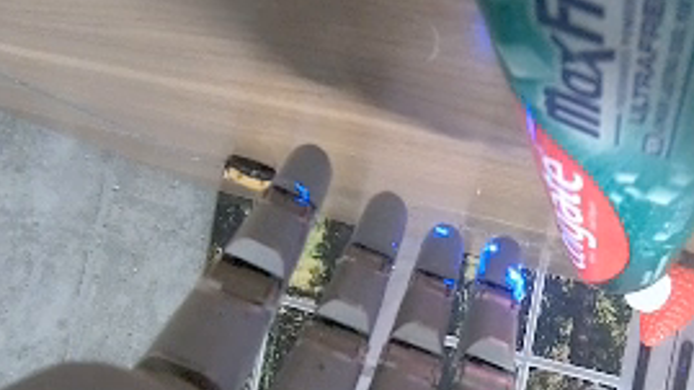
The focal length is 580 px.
The surface at [664, 205] is at a depth of 0.106 m.
The distance from the surface at [594, 109] to the surface at [664, 205] is 0.031 m.
From the lens, the surface at [594, 109] is about 0.090 m away.
Looking through the camera, the surface at [347, 96] is about 0.207 m away.
In this image, the depth of the surface at [625, 313] is roughly 0.617 m.
From the lens, the surface at [362, 184] is about 0.395 m away.
As far as I can tell, the surface at [540, 342] is 0.657 m from the camera.
In camera coordinates, the surface at [78, 246] has a depth of 0.740 m.
